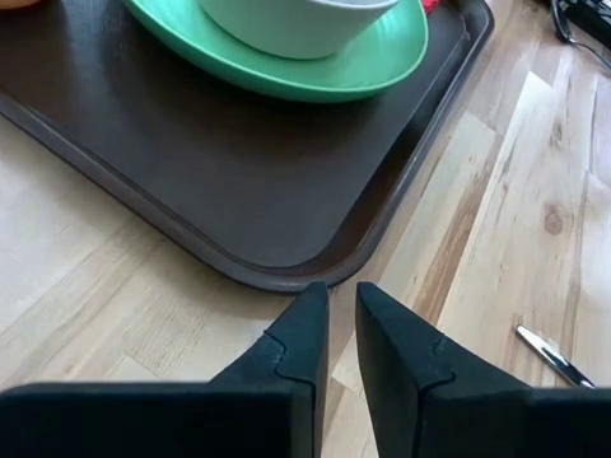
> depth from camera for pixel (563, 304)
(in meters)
The depth is 0.296m.
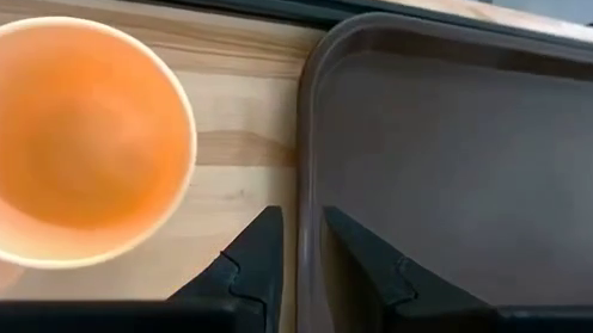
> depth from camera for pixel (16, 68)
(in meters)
The depth is 0.143m.
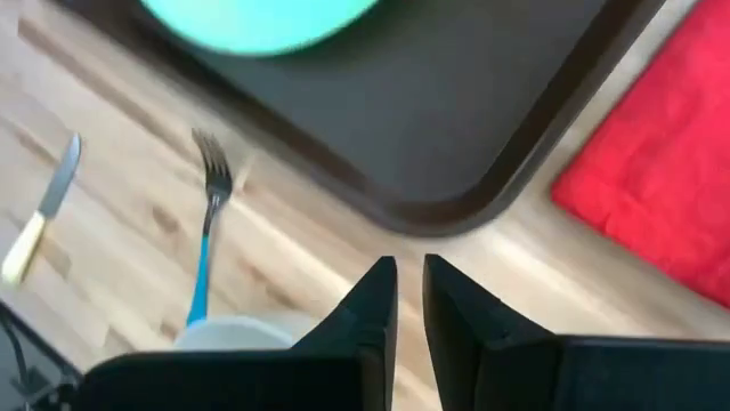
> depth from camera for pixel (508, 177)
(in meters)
The depth is 0.216m.
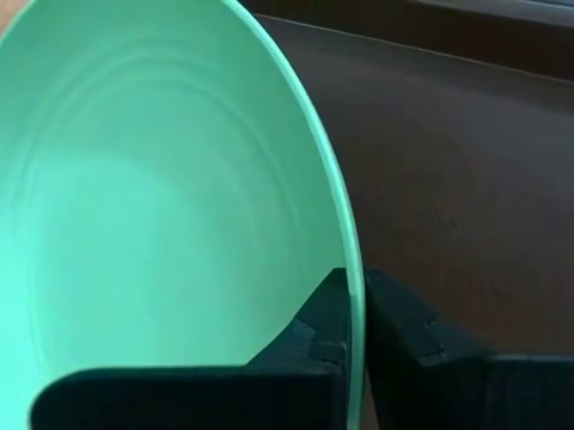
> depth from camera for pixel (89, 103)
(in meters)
The depth is 0.184m.
